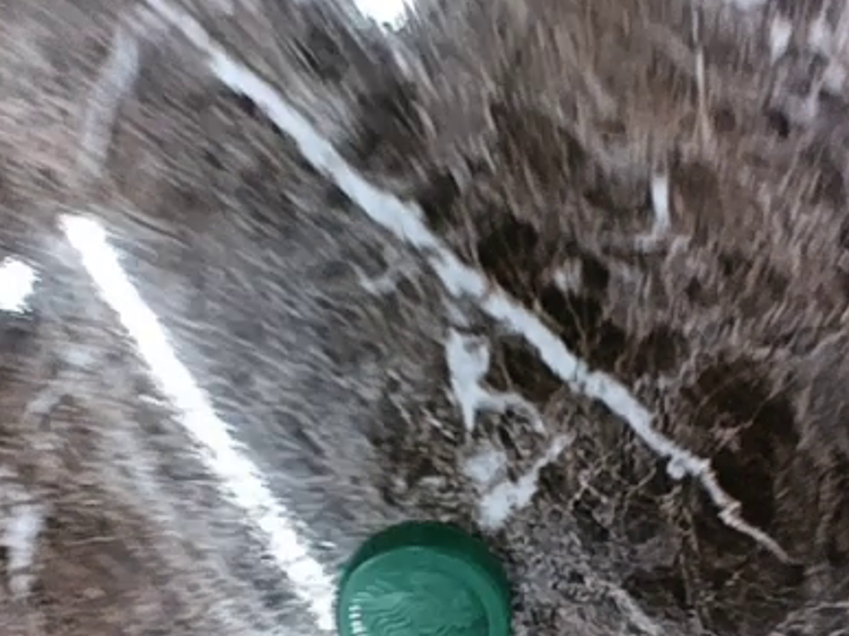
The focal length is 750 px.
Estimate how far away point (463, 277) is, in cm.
15.7
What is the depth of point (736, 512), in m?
0.163
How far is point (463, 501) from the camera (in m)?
0.164
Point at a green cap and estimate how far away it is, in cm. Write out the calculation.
Position in the image: (426, 610)
Edges: (336, 611), (510, 611)
Size in the image = 510 − 336 = 174 px
Real size ≈ 3.8 cm
Distance = focal length × real size ÷ size in the image = 750 × 3.8 ÷ 174 = 16.4 cm
